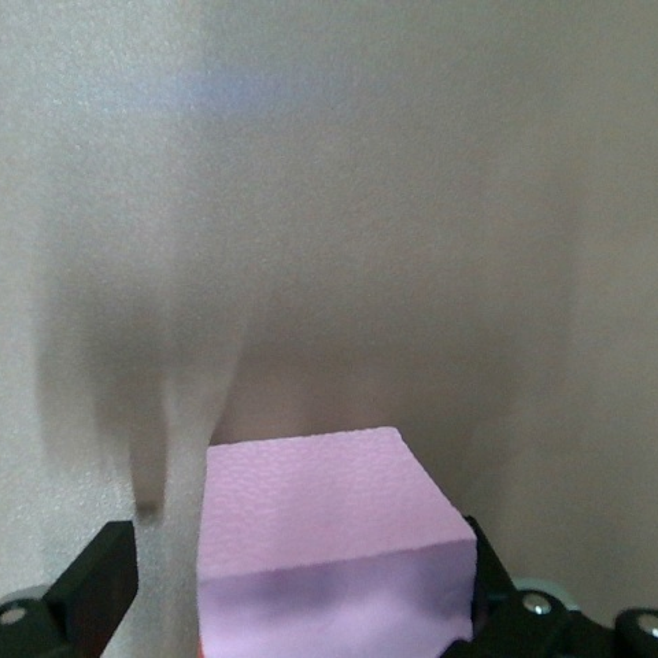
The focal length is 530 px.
**Horizontally speaking, is the deep pink block @ (339, 554) right of the tool tip?
(A) Yes (B) No**
A

